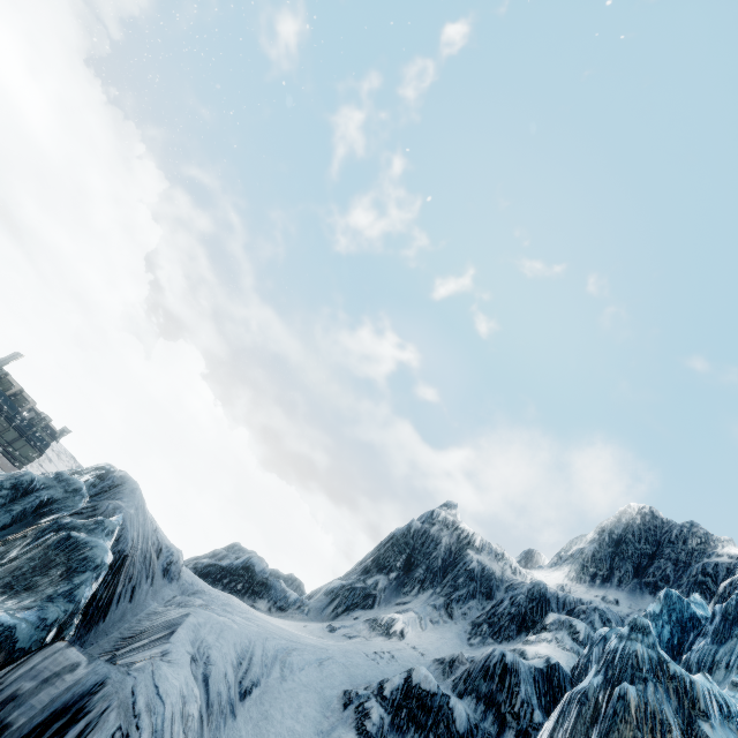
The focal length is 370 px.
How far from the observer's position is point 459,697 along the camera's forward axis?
35.7 feet

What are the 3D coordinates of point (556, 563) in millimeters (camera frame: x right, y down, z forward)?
(13600, 14102, 26781)

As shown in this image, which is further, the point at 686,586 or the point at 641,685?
the point at 686,586

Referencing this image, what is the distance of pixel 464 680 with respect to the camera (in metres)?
11.4

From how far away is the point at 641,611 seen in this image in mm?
19531

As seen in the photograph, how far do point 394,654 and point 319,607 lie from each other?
21.2 feet

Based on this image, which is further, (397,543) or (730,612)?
(397,543)

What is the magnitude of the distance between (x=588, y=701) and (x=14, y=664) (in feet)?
33.1

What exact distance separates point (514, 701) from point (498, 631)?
22.4 ft

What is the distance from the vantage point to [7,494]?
7.09 metres

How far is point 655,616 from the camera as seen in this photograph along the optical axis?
476 inches

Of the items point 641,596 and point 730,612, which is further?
point 641,596

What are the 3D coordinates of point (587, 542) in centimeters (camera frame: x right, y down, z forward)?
(1632, 1296, 2756)

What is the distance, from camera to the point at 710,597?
1906 centimetres

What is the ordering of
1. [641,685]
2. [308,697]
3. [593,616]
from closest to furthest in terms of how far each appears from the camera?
[641,685], [308,697], [593,616]

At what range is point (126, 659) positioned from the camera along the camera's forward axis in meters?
6.06

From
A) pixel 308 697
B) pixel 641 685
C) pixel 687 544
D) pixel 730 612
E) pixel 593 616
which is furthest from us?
pixel 687 544

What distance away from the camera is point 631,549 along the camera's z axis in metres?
25.2

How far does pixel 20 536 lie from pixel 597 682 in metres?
11.7

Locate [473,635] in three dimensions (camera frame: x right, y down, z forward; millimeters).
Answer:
(4719, 12072, 16688)

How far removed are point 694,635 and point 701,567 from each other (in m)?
13.6

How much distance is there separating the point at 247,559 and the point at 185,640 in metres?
13.5

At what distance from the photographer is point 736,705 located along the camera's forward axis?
7.85m
